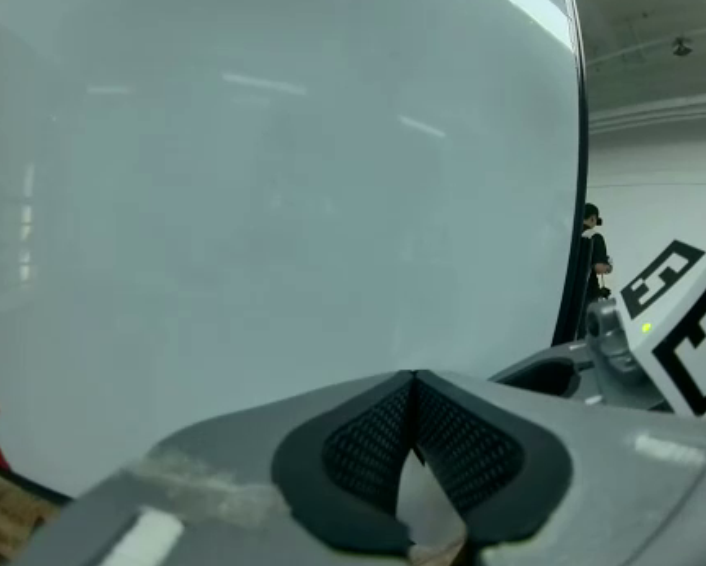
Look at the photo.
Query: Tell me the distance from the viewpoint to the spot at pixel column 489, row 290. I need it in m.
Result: The depth is 0.198 m.
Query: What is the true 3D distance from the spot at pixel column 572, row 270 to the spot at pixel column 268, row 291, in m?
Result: roughly 0.323 m
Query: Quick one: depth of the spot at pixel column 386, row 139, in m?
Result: 0.146 m.
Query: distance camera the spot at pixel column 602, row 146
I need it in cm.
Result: Its depth is about 168.9 cm.
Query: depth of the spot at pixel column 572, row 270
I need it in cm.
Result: Roughly 22.6 cm.
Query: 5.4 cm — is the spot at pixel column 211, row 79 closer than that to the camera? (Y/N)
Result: N
